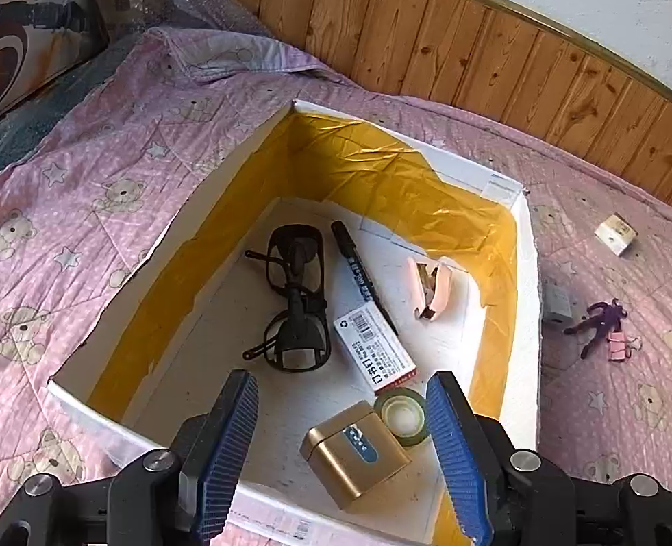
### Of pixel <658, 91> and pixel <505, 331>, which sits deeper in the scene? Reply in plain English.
Of pixel <658, 91> and pixel <505, 331>, the camera is farther from pixel <658, 91>.

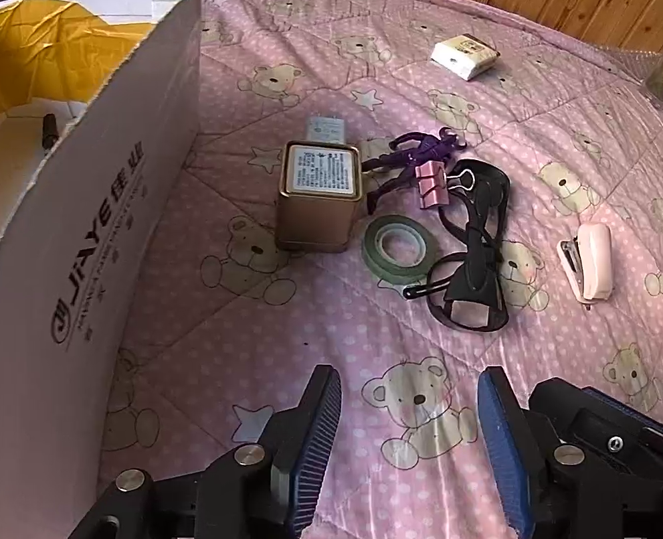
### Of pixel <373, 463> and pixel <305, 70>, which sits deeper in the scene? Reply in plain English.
Of pixel <373, 463> and pixel <305, 70>, the camera is farther from pixel <305, 70>.

